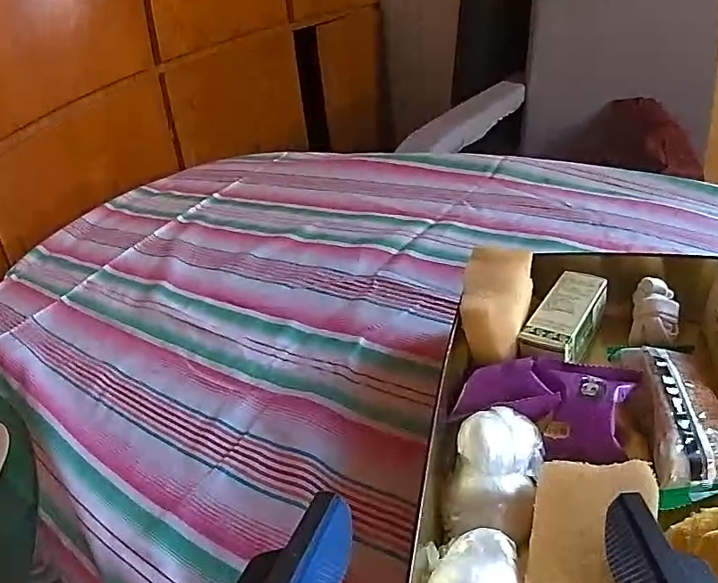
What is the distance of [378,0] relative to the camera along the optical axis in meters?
1.388

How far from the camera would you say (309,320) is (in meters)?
0.427

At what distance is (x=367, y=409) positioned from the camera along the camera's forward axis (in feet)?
1.092

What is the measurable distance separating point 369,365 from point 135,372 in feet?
0.641

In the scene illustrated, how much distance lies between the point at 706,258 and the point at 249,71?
1.010m

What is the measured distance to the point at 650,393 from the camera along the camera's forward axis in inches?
9.75

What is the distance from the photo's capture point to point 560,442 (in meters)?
0.248

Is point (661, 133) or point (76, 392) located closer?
point (76, 392)

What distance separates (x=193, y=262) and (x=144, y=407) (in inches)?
8.44

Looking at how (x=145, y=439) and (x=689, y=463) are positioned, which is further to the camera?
(x=145, y=439)

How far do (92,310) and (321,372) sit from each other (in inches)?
11.54

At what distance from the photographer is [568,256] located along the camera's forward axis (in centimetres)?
34.6

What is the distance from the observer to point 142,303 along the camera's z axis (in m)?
0.499

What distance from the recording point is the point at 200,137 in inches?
40.49

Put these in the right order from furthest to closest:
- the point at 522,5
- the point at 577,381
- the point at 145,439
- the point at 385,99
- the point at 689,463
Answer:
the point at 385,99
the point at 522,5
the point at 145,439
the point at 577,381
the point at 689,463

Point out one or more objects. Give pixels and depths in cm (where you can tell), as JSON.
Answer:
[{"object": "striped pink-and-green bedspread", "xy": [204, 305], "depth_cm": 47.8}, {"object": "small side table", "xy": [10, 537]}]

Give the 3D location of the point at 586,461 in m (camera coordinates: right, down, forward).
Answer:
(0.109, 0.082, 0.239)

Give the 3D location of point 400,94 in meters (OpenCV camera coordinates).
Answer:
(0.102, -0.574, 1.528)
